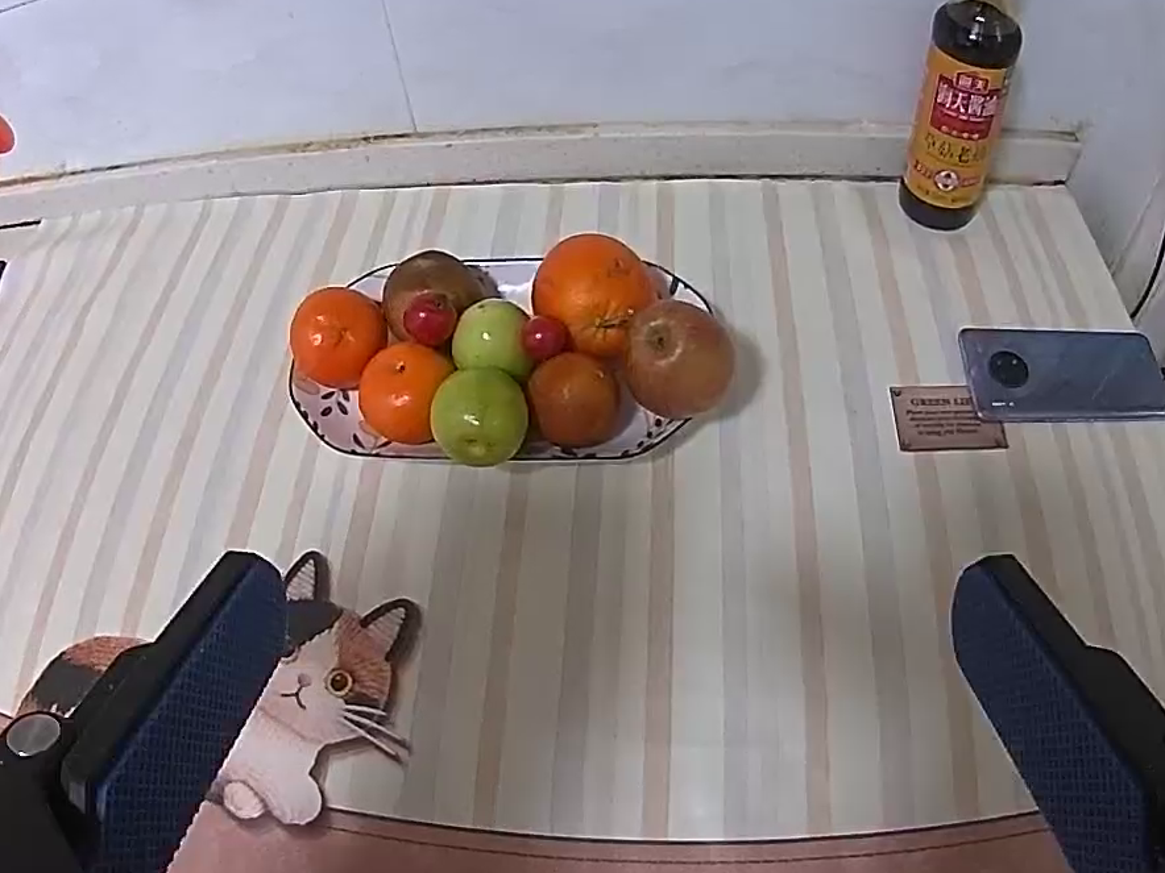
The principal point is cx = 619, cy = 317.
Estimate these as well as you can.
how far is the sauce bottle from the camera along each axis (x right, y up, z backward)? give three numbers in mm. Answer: (233, 165, -490)
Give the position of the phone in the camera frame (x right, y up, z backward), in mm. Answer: (305, -30, -495)
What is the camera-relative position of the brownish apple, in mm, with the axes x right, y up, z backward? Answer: (33, -16, -424)
